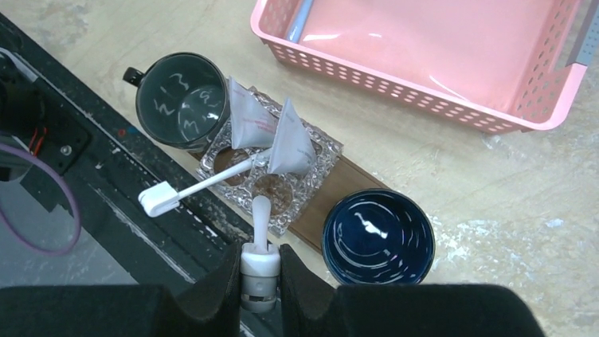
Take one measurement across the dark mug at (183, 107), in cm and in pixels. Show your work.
Real span ≈ 9.6 cm
Endpoints: (167, 55), (197, 151)
Apparent span = √((197 − 167)² + (151 − 55)²) = 101 px
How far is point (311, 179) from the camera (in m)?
0.297
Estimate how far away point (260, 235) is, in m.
0.139
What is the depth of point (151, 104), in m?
0.348
